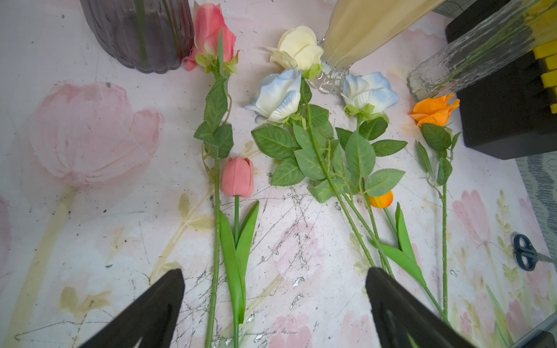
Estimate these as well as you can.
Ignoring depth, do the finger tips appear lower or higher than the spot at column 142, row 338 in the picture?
Higher.

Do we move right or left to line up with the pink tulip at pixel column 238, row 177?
Left.

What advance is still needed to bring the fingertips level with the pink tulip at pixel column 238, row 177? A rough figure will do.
12 cm.

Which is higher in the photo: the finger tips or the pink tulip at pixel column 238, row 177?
The pink tulip at pixel column 238, row 177.

